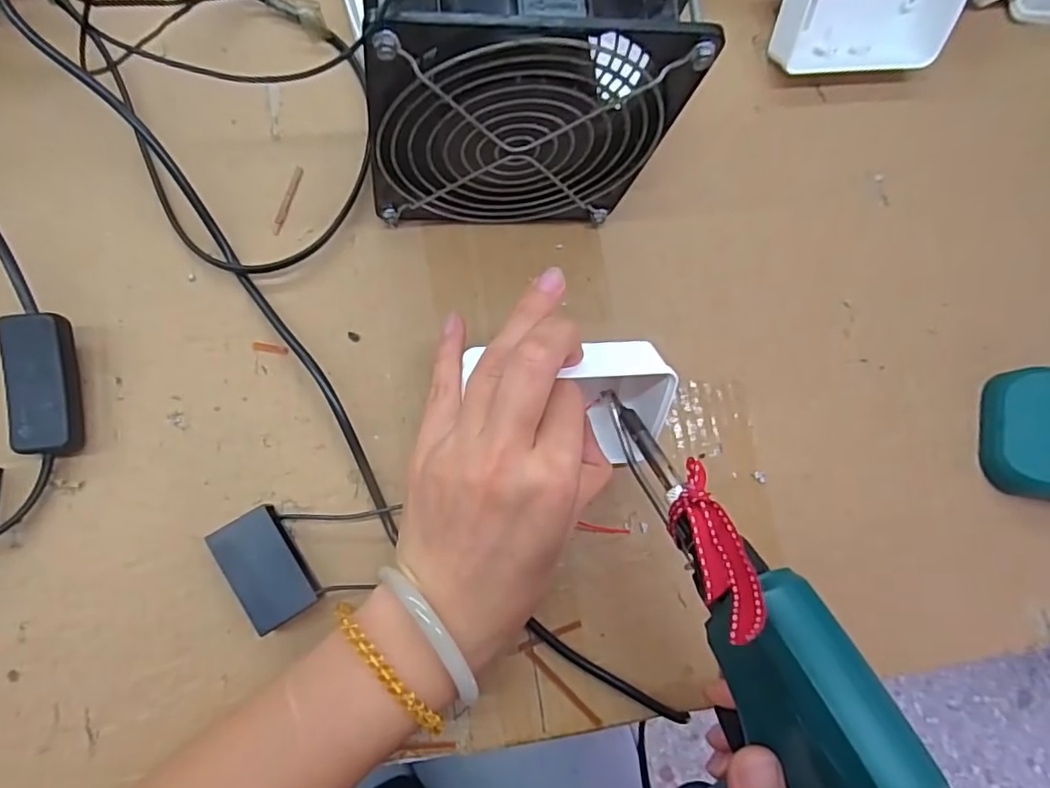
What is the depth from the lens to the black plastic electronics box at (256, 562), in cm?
25.9
